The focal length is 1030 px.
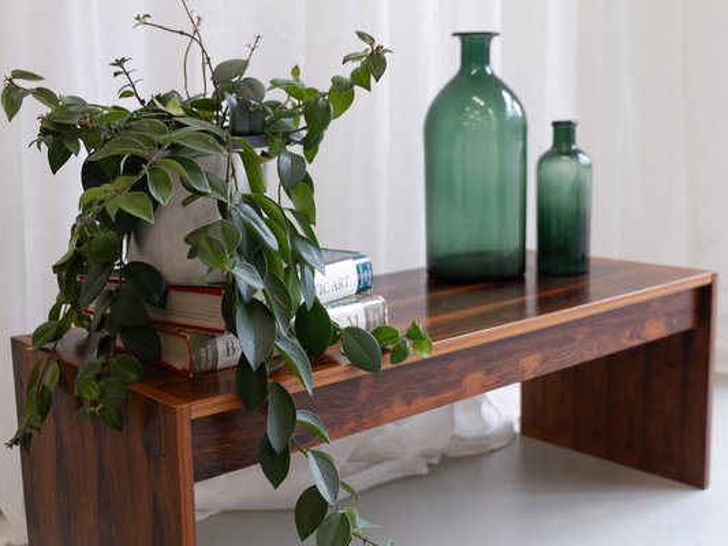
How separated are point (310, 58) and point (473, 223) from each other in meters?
0.49

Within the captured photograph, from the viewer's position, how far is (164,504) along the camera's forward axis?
3.95ft

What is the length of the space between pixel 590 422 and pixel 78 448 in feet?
4.01

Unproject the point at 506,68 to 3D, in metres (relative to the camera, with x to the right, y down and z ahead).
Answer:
(0.35, -0.50, 2.52)

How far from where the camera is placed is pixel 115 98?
177 cm

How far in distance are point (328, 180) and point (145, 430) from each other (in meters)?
0.96

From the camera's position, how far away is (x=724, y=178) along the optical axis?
283 centimetres

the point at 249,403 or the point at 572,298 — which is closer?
the point at 249,403

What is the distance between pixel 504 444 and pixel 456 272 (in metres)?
0.60

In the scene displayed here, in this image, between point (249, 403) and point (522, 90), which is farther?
point (522, 90)

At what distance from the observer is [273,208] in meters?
1.24

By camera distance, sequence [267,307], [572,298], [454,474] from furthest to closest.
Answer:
[454,474]
[572,298]
[267,307]

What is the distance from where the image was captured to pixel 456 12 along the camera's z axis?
229 cm

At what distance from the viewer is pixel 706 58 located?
2815 mm

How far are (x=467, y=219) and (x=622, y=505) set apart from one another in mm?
633

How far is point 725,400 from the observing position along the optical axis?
8.47ft

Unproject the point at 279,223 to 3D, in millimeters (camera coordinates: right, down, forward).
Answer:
(-102, -60, 1240)

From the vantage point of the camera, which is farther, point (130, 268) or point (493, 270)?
point (493, 270)

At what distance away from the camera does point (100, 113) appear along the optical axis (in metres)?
1.24

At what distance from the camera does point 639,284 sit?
1.83 m

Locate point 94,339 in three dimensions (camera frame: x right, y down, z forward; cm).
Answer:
(-33, 8, 127)

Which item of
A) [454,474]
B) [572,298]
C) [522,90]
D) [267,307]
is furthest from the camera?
[522,90]

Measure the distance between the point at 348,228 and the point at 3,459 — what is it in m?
0.79
